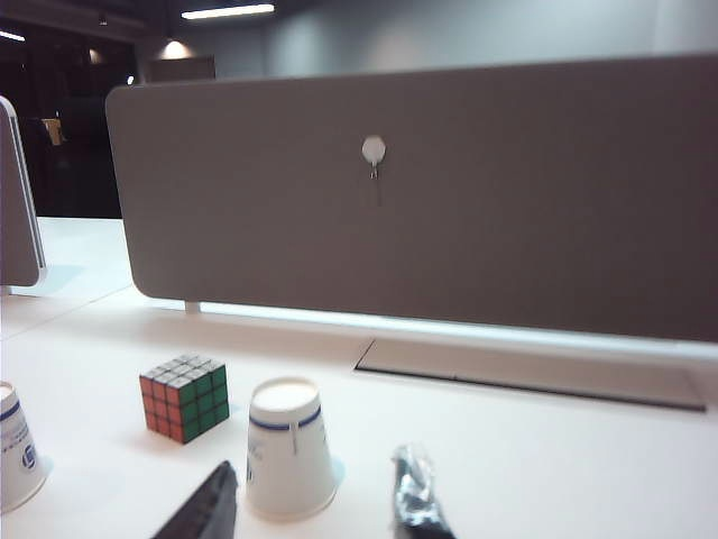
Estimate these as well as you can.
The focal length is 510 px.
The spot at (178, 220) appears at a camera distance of 77.6 cm.
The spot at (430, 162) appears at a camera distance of 64.3 cm.
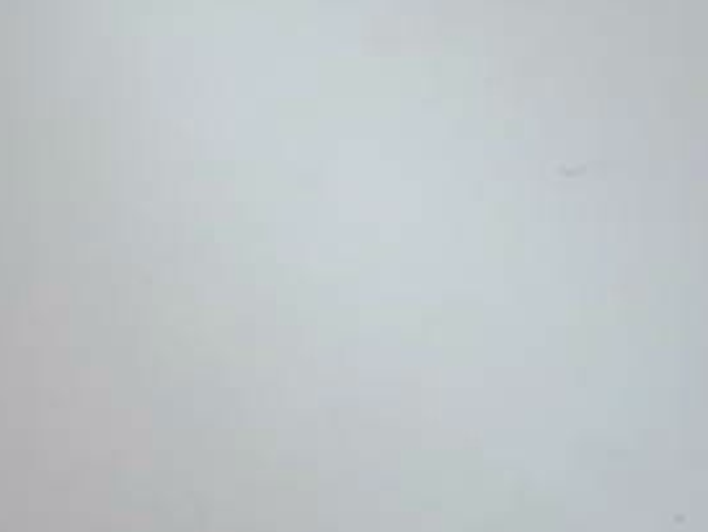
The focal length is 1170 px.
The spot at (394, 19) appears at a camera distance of 33.5 cm.
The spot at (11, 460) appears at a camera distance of 24.6 cm.
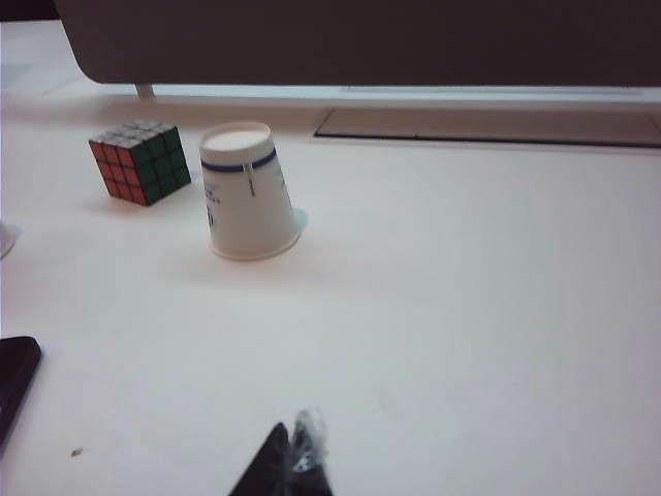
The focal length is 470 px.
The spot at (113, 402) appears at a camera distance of 26.2 cm.
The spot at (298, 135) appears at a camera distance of 56.5 cm.
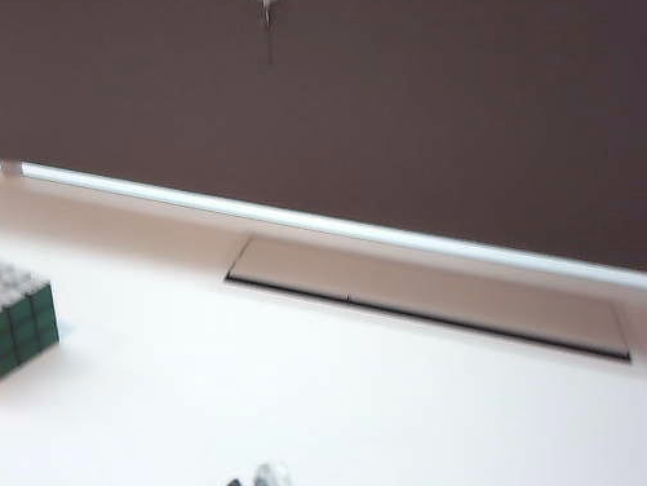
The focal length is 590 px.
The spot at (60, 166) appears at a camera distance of 68.5 cm.
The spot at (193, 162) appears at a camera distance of 64.8 cm.
